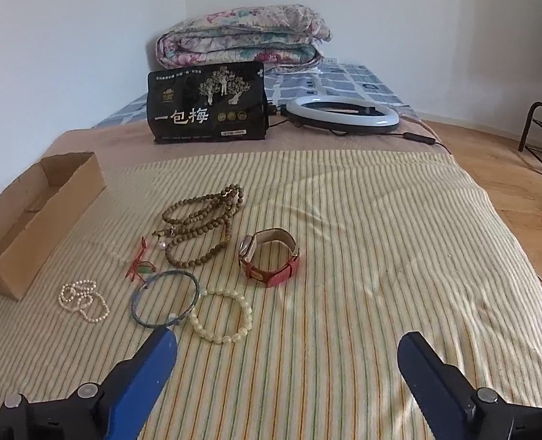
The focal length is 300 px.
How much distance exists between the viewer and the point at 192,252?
0.31 meters

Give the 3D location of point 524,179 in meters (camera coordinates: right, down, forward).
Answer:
(1.297, -0.251, 1.106)

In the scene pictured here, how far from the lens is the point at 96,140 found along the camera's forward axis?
2.109 feet

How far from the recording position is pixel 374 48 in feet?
4.68

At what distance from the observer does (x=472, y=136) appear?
4.913 ft

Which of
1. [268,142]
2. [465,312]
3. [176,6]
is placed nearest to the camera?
[465,312]

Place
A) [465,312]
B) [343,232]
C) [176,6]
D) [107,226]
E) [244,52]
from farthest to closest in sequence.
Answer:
[176,6], [244,52], [107,226], [343,232], [465,312]

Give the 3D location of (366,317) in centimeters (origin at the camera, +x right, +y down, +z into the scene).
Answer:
(8.1, 8.3, 23.5)

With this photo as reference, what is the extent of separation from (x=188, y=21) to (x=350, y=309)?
1298 millimetres

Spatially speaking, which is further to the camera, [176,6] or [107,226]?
[176,6]

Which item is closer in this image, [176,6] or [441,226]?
[441,226]

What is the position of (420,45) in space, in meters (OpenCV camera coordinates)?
(0.848, -1.048, 1.358)

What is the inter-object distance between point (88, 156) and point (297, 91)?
2.287ft

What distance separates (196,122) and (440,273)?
478 mm

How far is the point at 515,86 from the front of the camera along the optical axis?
132.5 centimetres

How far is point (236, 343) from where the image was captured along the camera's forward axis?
22.3 cm

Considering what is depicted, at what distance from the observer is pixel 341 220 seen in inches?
13.28

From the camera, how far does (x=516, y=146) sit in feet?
4.77

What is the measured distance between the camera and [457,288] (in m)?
0.25

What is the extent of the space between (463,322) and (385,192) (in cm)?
21.1

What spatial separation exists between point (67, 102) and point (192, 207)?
707 millimetres

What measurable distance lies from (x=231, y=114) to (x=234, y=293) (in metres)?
0.37

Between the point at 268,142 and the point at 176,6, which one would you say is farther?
the point at 176,6
